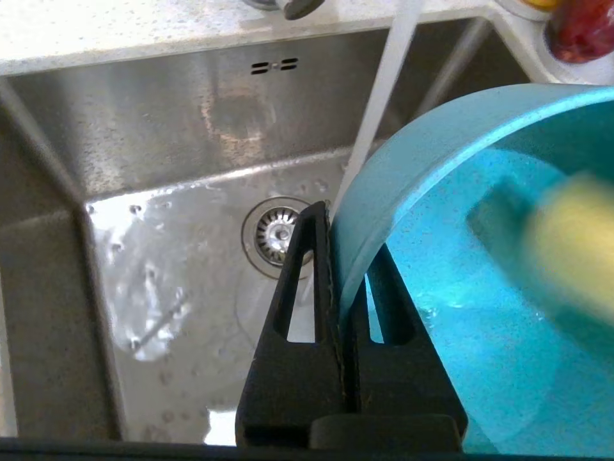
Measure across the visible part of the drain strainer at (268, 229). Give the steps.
Actual size ≈ 9.8 cm
Edges: (254, 266), (282, 197)
Size in the image = sqrt((282 - 254)^2 + (266 - 197)^2) = 74 px
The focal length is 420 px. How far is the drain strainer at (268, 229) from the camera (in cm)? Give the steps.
Distance from the camera = focal length * actual size / size in the image = 420 * 9.8 / 74 = 55.6 cm
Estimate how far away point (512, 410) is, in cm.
15.1
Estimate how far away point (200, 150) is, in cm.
48.8
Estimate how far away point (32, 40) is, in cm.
34.9
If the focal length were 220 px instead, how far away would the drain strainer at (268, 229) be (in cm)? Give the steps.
Distance from the camera = focal length * actual size / size in the image = 220 * 9.8 / 74 = 29.1 cm
